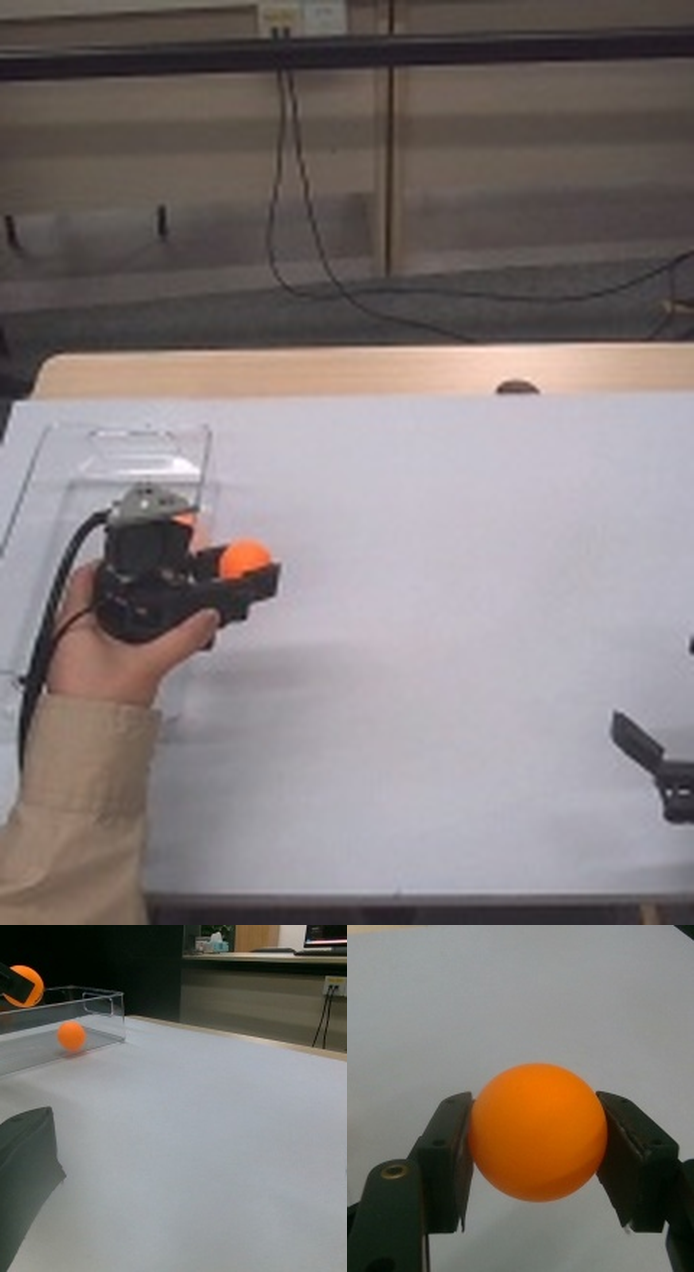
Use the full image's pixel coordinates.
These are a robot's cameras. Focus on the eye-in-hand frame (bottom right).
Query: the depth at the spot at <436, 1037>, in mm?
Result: Its depth is about 251 mm.
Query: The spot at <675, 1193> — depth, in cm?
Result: About 6.6 cm.
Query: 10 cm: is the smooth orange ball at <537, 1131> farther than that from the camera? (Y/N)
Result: N
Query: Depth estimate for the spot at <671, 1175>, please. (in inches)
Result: Maybe 2.6 in.
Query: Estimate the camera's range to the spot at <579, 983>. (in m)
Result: About 0.349 m.
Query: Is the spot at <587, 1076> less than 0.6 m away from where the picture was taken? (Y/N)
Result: Y
